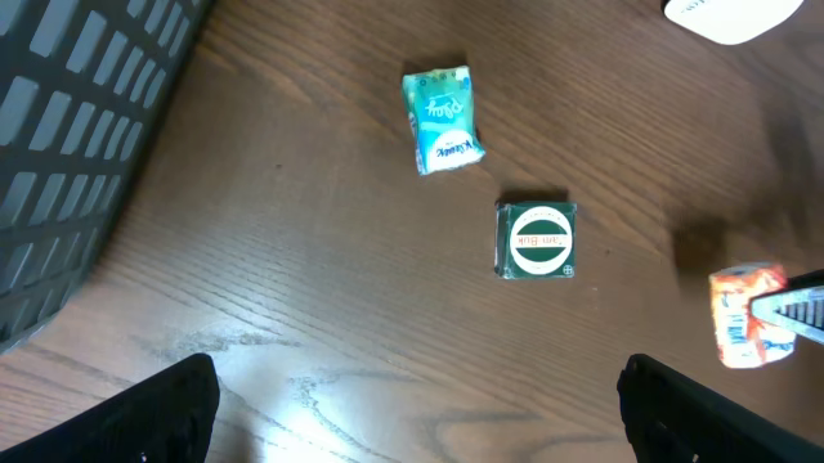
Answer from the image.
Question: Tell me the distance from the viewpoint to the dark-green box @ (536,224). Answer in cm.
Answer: From the viewpoint of this photo, the dark-green box @ (536,224) is 34.1 centimetres away.

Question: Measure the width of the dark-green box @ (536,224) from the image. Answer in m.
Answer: For the dark-green box @ (536,224), the width is 0.066 metres.

